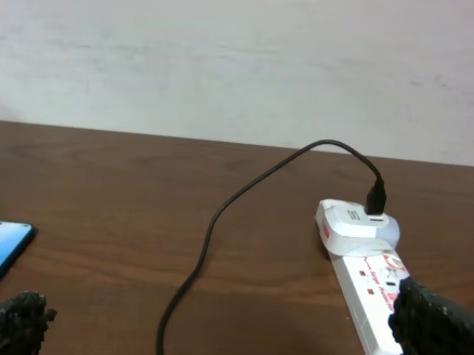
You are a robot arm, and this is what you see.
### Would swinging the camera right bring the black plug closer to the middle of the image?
Yes

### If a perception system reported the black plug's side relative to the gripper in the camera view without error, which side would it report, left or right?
Right

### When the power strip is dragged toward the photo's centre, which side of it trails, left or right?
Right

